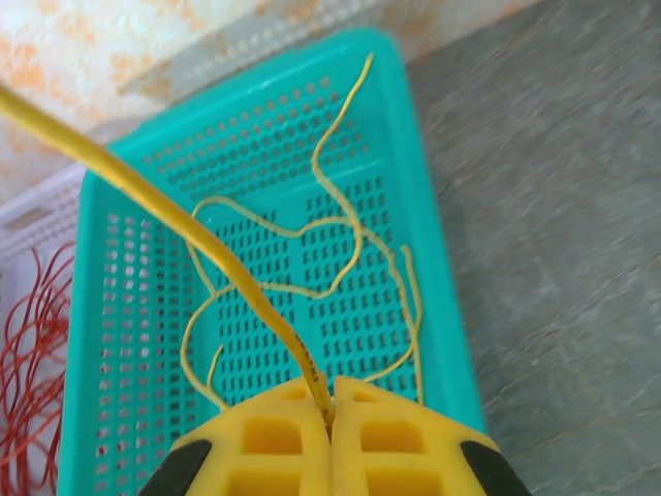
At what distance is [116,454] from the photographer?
27.3cm

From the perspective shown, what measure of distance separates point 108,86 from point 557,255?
1.209 feet

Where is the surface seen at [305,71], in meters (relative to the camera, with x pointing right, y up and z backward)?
(-0.019, 0.109, -0.254)

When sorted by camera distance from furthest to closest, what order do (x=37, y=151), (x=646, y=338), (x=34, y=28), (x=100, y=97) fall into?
(x=37, y=151) → (x=100, y=97) → (x=34, y=28) → (x=646, y=338)

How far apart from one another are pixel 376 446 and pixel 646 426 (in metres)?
0.232

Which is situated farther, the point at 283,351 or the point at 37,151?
the point at 37,151

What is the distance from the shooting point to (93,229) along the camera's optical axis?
0.999 feet

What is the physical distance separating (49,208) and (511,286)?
0.440 meters

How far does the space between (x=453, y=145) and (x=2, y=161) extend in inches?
17.16

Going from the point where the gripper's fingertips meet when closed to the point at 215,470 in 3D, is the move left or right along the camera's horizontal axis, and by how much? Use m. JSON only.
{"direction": "left", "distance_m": 0.017}

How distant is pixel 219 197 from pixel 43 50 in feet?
0.539

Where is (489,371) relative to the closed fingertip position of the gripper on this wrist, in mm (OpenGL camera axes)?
(100, -47, -167)

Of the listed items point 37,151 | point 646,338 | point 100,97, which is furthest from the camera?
point 37,151

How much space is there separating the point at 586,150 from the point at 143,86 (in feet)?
1.134

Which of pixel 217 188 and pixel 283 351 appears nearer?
pixel 283 351

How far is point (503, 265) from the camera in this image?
10.71 inches

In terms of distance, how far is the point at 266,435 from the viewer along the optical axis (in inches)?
2.80

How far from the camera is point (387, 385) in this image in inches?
11.14

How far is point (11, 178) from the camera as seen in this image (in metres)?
0.429

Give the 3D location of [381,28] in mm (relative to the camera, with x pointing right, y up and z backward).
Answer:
(37, 172, -319)

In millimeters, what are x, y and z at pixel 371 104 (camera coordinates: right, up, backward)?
(25, 94, -270)

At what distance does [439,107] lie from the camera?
31.9cm

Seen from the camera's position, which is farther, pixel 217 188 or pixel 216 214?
pixel 216 214

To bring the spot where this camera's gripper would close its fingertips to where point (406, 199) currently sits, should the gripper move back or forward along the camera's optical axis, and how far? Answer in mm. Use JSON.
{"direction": "forward", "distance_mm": 107}

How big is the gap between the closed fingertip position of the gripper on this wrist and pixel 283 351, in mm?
237

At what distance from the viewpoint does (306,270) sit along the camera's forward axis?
33.0 centimetres

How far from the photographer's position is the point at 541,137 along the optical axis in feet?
0.922
